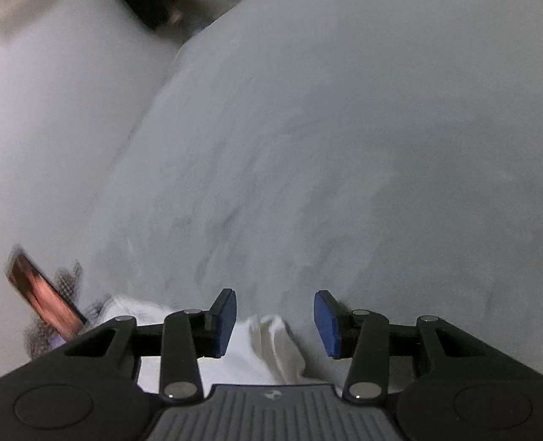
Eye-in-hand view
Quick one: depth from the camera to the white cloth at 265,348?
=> 15.3 cm
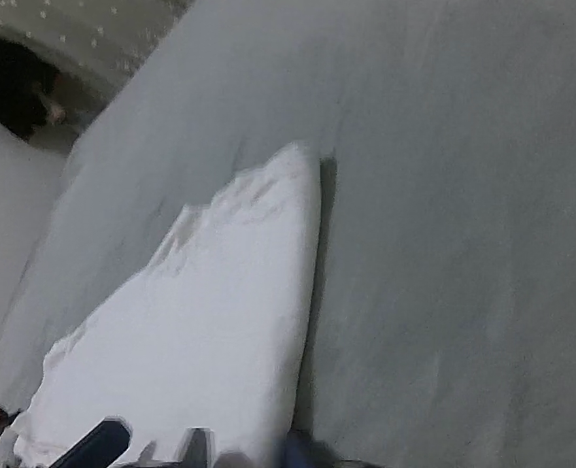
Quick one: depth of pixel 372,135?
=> 23.1 cm
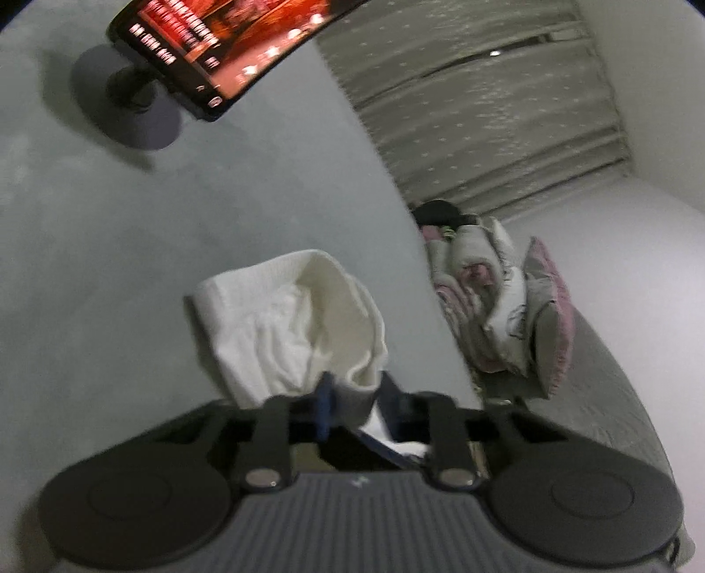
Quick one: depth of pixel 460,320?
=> 115.4 cm
